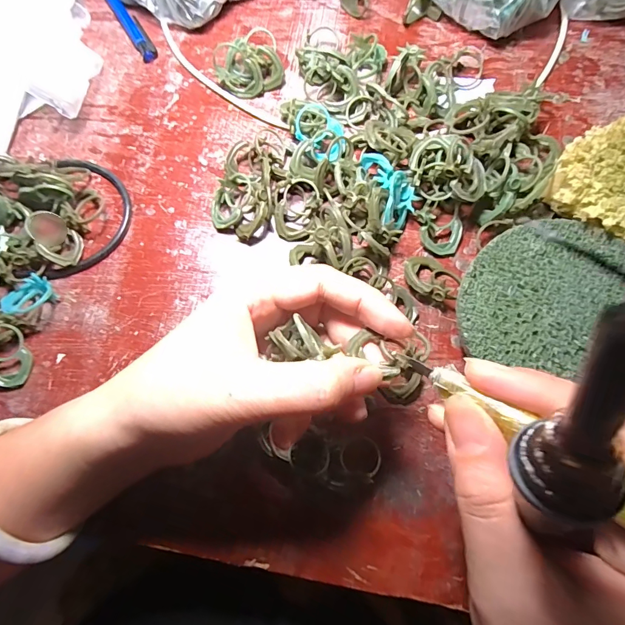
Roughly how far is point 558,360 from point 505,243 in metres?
0.070

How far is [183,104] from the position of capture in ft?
0.930

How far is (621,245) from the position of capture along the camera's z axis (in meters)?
0.238

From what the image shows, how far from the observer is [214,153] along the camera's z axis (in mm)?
275

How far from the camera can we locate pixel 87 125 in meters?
0.276

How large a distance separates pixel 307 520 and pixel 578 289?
0.201m

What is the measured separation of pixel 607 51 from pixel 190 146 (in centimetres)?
31.6

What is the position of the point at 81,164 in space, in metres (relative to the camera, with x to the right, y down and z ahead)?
(-0.164, -0.105, 0.264)

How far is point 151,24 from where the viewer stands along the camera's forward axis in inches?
11.67

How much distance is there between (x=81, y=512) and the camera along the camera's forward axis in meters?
0.188

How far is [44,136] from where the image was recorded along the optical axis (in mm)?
274

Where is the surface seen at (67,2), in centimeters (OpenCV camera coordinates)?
(-18.7, -23.6, 27.8)

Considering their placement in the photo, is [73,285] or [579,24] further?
[579,24]

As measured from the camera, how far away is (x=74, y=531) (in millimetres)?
191

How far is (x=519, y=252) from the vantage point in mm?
238

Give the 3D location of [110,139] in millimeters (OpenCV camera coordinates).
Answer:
(-149, -127, 274)

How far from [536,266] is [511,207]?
0.041 metres

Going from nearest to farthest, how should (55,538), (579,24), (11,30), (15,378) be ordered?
(55,538)
(15,378)
(11,30)
(579,24)

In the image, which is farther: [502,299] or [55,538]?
[502,299]

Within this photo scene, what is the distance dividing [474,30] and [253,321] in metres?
0.285

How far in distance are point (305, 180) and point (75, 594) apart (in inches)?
15.75

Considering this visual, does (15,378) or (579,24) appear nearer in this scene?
(15,378)

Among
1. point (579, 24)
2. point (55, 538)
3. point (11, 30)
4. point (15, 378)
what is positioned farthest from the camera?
point (579, 24)
